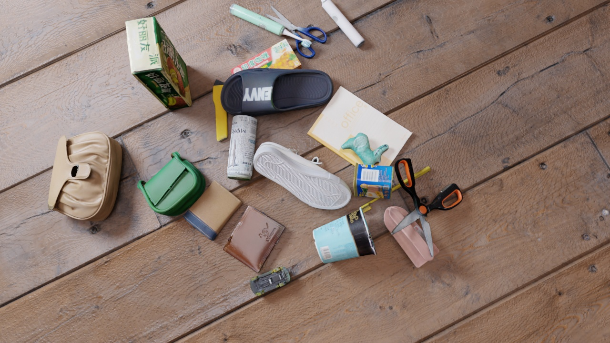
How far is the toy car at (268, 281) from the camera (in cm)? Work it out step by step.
Opposite edges: (251, 289), (289, 273)
True span parallel to the image plane ≈ 9.3 cm
Span in the image = √((289 - 251)² + (289 - 273)²) = 41 px
Focal length ≈ 440 px
Depth = focal length · true span / span in the image = 440 · 9.3 / 41 = 99.8 cm
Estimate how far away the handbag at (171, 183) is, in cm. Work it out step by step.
Opposite edges: (149, 207), (196, 168)
True span parallel to the image plane ≈ 14.0 cm
Span in the image = √((196 - 149)² + (207 - 168)²) = 61 px
Depth = focal length · true span / span in the image = 440 · 14.0 / 61 = 101.0 cm
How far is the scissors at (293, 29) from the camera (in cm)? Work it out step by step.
Opposite edges: (266, 15), (322, 43)
True span parallel to the image plane ≈ 15.7 cm
Span in the image = √((322 - 266)² + (43 - 15)²) = 63 px
Depth = focal length · true span / span in the image = 440 · 15.7 / 63 = 109.7 cm
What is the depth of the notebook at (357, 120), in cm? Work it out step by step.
Opposite edges: (323, 109), (395, 157)
True span parallel to the image plane ≈ 20.6 cm
Span in the image = √((395 - 323)² + (157 - 109)²) = 87 px
Depth = focal length · true span / span in the image = 440 · 20.6 / 87 = 104.2 cm
